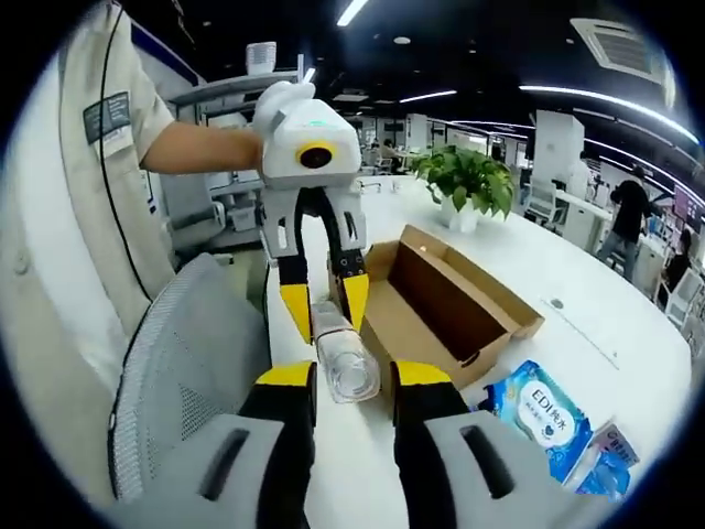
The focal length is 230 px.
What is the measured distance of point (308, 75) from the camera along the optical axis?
360.0 cm

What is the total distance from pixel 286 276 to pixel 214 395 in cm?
19.7

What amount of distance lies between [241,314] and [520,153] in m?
6.556

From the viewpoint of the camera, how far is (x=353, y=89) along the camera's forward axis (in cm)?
489.5

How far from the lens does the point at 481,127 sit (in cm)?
484.6

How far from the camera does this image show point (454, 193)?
2.020 feet

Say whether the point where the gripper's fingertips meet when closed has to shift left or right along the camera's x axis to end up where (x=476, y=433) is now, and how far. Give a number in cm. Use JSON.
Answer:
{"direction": "right", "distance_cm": 2.4}

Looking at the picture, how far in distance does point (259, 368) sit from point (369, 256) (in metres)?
0.286

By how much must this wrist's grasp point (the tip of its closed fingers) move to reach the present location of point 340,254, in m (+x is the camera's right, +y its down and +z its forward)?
(-0.021, -0.061, 0.055)

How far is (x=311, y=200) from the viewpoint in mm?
199

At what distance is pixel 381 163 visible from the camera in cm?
581.7

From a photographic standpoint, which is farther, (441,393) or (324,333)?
(324,333)

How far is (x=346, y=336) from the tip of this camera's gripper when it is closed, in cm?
1.9

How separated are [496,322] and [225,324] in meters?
0.369

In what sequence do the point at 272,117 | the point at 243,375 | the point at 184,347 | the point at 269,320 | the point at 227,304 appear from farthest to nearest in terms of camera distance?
1. the point at 269,320
2. the point at 227,304
3. the point at 243,375
4. the point at 184,347
5. the point at 272,117

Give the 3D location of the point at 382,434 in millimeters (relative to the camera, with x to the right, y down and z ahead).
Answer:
(34, 202, 212)

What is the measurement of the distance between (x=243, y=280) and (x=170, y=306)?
1.924 metres

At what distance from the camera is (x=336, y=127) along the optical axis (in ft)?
0.457

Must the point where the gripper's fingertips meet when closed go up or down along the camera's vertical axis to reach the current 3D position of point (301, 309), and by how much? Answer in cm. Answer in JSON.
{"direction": "up", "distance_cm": 2.0}

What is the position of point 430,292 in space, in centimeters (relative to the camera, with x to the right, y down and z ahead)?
(13.2, 5.5, 38.1)

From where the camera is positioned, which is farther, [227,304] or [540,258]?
[540,258]

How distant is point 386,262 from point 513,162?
20.475 feet

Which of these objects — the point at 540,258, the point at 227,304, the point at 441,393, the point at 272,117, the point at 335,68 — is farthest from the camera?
the point at 335,68

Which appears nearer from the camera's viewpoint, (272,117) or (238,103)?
(272,117)

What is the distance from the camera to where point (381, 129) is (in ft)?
19.558

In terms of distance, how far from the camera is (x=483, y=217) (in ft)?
2.978

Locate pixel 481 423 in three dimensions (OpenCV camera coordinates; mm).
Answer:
(38, 48, 48)
